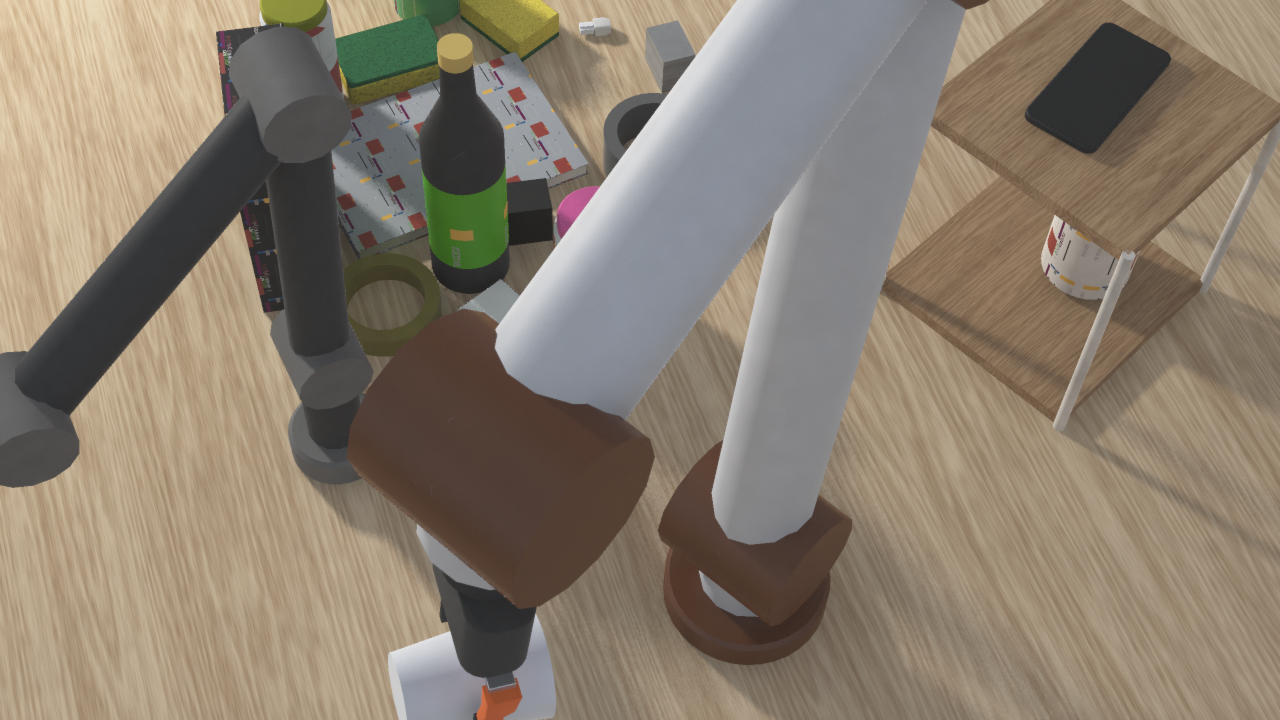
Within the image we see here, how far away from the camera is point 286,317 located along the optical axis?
59.62 inches

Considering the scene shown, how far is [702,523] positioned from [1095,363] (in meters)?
0.477

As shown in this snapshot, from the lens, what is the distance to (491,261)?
176.6 centimetres

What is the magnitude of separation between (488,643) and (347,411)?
59.7 cm

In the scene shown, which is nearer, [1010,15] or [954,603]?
[954,603]

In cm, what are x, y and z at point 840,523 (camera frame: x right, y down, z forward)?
(16.0, 13.1, 149.2)

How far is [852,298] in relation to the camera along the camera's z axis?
124.3cm

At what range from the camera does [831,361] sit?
1.295m

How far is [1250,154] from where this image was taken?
1.925 metres

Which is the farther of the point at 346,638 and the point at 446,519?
the point at 346,638

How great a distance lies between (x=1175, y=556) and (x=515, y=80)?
0.809 metres

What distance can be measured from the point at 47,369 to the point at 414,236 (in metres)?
0.586

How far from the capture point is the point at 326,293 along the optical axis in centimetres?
146.9

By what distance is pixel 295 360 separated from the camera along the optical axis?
5.059 feet

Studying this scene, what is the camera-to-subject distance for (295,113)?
50.37 inches

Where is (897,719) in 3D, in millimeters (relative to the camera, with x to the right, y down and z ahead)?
(216, 301, 1563)
